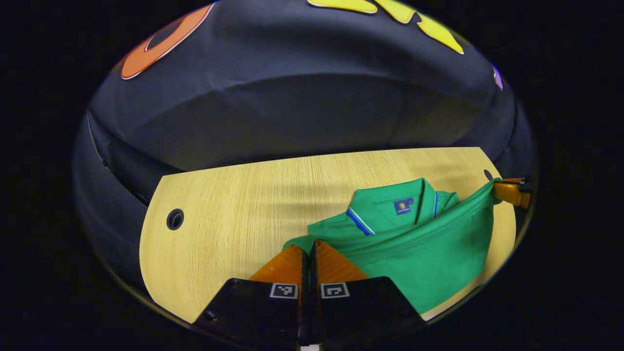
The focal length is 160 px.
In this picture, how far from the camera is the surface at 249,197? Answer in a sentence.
The depth is 9.9 inches.
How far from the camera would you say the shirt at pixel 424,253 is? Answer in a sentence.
It's about 6.3 inches away.
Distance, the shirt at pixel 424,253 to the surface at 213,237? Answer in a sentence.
It comes to 13.2 inches.
